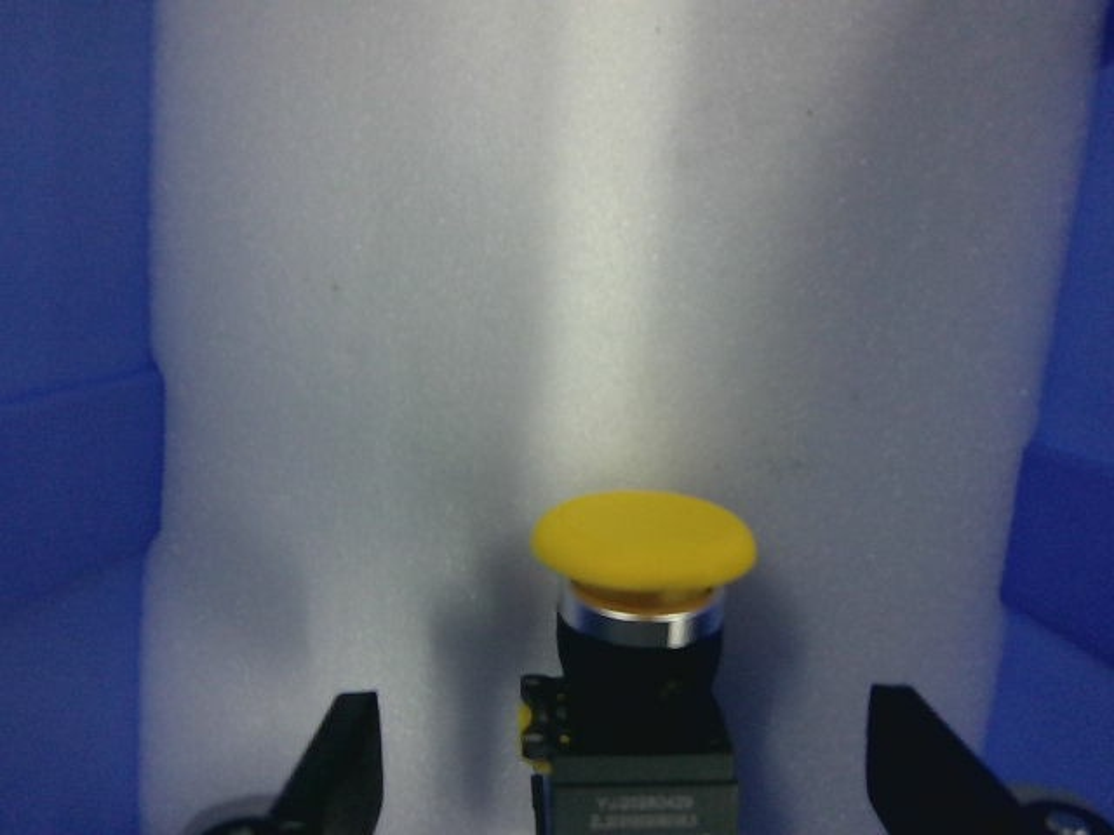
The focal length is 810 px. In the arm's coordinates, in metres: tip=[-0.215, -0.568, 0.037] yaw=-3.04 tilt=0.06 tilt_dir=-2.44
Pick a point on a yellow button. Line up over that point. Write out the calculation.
Yellow button: at (629, 540)
Going straight down, the gripper lands at: (620, 708)
Gap right in the image ≈ 0.001 m
Gap up in the image ≈ 0.037 m
Image right, in the arm's axes = (cos(yaw), sin(yaw)) = (cos(-3.04), sin(-3.04)) = (-0.995, -0.101)
Image up, in the arm's axes = (-sin(yaw), cos(yaw)) = (0.101, -0.995)
Move = gap right * image right + gap up * image up = 0.001 * (-0.995, -0.101) + 0.037 * (0.101, -0.995) = (0.003, -0.037) m
New position = tip + move = (-0.215, -0.568) + (0.003, -0.037) = (-0.212, -0.605) m
Length of the move = sqrt(0.003^2 + (-0.037)^2) = 0.037 m
Lined up before moving (within 0.02 m)? 0.037 >= 0.02, so no
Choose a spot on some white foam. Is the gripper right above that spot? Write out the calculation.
White foam: at (500, 260)
Going straight down, the gripper lands at: (620, 708)
Gap right in the image ≈ -0.021 m
Gap up in the image ≈ 0.088 m
Image right, in the arm's axes = (cos(yaw), sin(yaw)) = (cos(-3.04), sin(-3.04)) = (-0.995, -0.101)
Image up, in the arm's axes = (-sin(yaw), cos(yaw)) = (0.101, -0.995)
Move = gap right * image right + gap up * image up = -0.021 * (-0.995, -0.101) + 0.088 * (0.101, -0.995) = (0.030, -0.085) m
New position = tip + move = (-0.215, -0.568) + (0.030, -0.085) = (-0.185, -0.653) m
Length of the move = sqrt(0.030^2 + (-0.085)^2) = 0.090 m
Lined up (within 0.02 m)? 0.090 >= 0.02, so no
